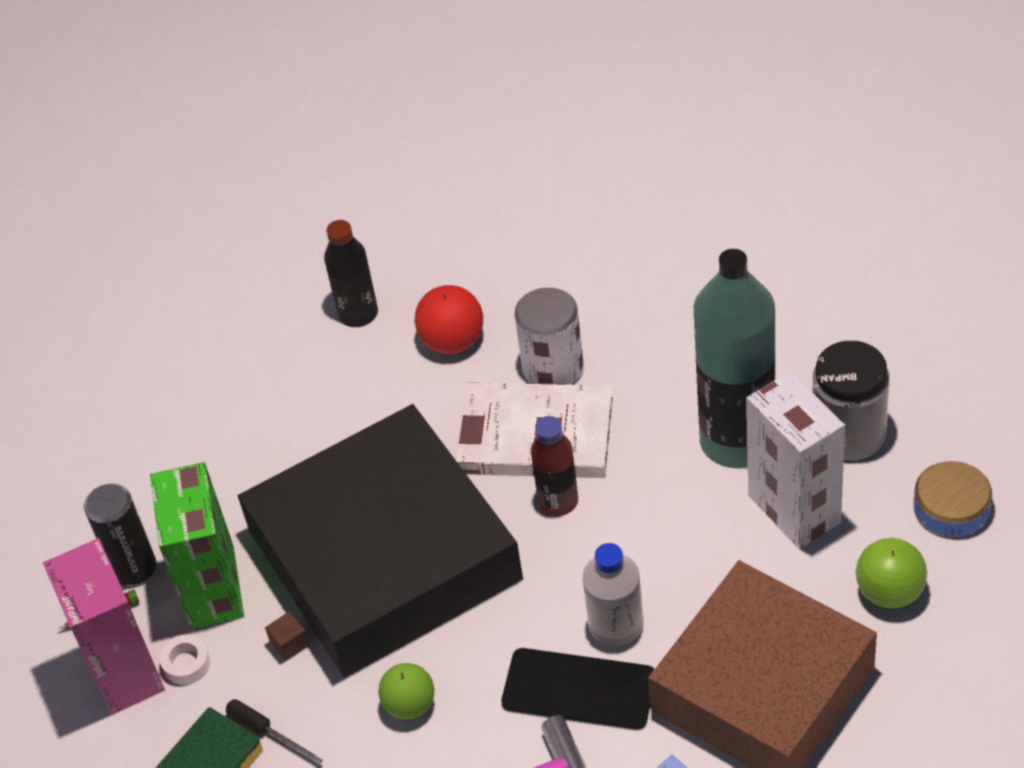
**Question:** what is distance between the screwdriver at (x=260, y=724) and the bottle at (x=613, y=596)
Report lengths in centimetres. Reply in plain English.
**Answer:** The distance from the screwdriver at (x=260, y=724) to the bottle at (x=613, y=596) is 40 cm.

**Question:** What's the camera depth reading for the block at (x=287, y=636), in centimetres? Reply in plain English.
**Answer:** The camera is separated from the block at (x=287, y=636) by 237 cm.

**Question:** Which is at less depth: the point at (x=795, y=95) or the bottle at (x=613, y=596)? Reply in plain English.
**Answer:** The nearer to the camera, of the point at (x=795, y=95) and the bottle at (x=613, y=596), is the bottle at (x=613, y=596).

